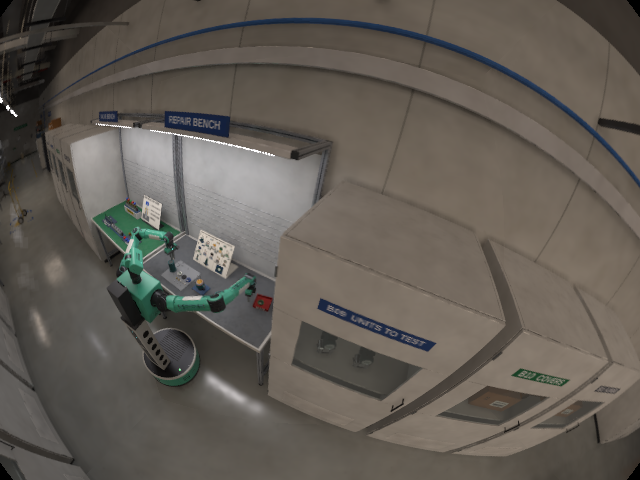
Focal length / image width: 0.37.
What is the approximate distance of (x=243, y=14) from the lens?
1039 mm

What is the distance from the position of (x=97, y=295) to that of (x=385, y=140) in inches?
147.59

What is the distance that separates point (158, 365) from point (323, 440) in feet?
5.360

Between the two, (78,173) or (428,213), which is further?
(78,173)

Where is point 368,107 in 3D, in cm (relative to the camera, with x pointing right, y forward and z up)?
(27.2, 115.5, 74.3)

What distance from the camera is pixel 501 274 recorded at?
925 mm

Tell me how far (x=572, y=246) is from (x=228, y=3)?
9.874ft

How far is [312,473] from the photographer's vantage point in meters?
1.308

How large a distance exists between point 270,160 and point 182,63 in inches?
48.47

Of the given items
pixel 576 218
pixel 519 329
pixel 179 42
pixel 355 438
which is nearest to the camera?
pixel 519 329

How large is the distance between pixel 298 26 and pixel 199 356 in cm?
286.9

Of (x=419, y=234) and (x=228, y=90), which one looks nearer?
(x=419, y=234)

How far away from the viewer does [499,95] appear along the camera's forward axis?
82.3 cm

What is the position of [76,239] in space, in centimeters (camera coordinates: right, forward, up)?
(-454.1, 268.7, 0.9)

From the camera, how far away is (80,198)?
1.872 m

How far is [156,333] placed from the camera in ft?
6.006

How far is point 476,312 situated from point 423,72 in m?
1.128

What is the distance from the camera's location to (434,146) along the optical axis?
1.121m

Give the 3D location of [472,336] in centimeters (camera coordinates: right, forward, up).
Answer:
(57.3, 70.2, -36.3)

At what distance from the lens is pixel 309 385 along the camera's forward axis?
134.9 cm

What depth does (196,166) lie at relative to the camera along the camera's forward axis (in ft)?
5.862

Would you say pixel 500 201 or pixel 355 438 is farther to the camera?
pixel 355 438

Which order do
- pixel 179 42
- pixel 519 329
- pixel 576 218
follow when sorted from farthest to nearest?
pixel 179 42 → pixel 576 218 → pixel 519 329
